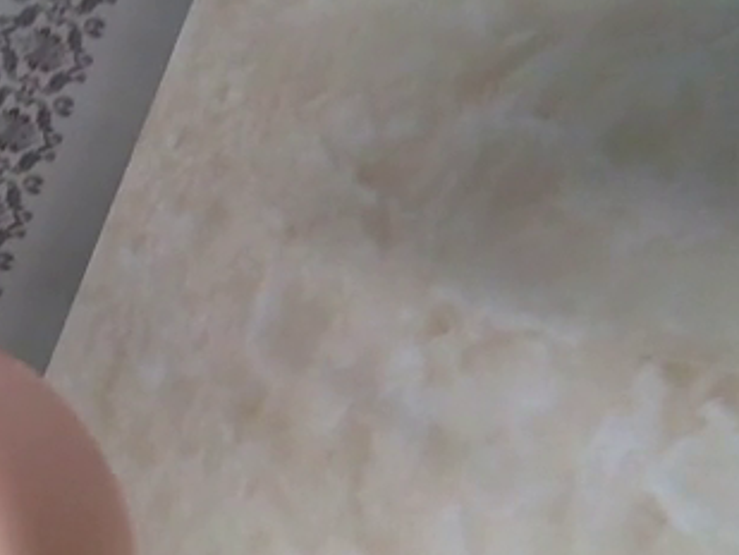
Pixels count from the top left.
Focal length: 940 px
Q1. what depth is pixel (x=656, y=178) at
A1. 11.1 inches

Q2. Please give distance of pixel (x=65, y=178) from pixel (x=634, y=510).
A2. 20.6 inches

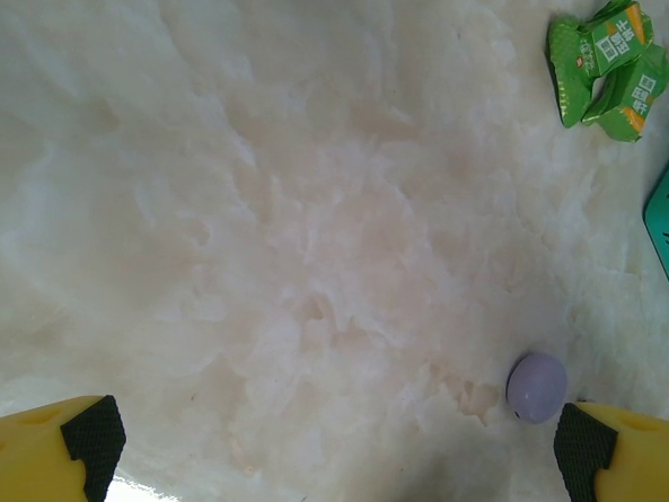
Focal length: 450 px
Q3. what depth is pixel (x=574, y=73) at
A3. 11.0 inches

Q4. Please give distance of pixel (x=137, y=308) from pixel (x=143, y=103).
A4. 3.1 inches

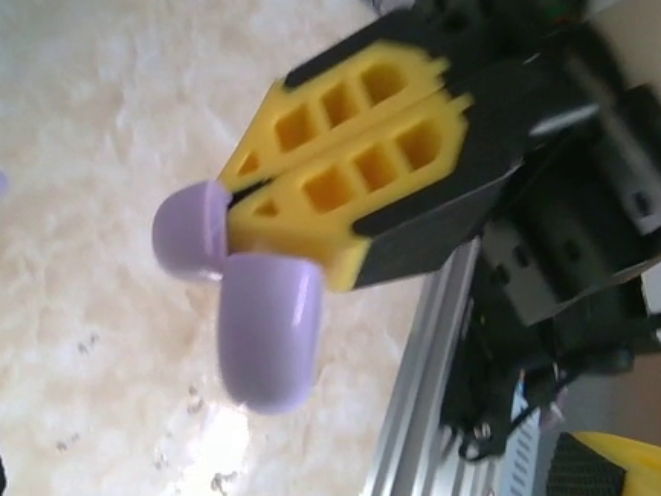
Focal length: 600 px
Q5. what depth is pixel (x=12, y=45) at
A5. 13.7 inches

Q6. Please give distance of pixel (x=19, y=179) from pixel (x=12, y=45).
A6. 3.5 inches

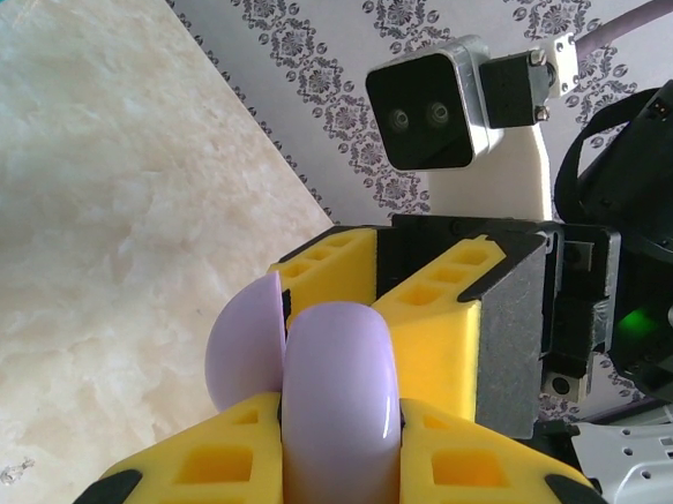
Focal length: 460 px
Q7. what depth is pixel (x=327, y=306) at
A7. 3.3 inches

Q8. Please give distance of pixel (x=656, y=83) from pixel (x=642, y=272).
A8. 16.2 inches

